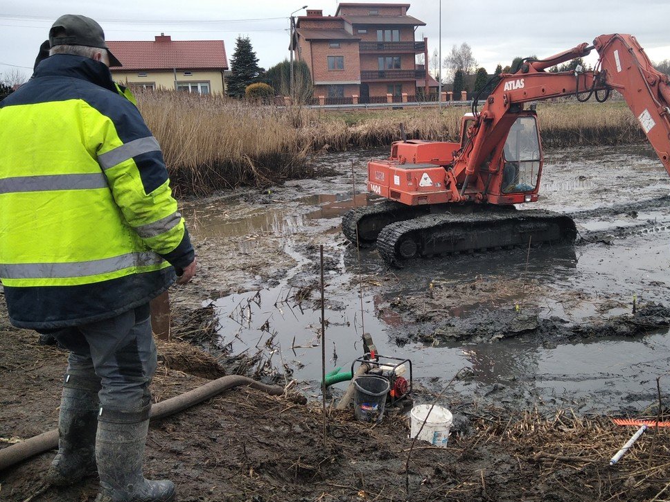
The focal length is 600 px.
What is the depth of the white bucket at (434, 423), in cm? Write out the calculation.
Edges: (436, 404), (436, 446)
Real size ≈ 26.5 cm
Apparent size = 446 - 404 = 42 px
Distance = focal length * real size / apparent size = 600 * 26.5 / 42 = 378.6 cm
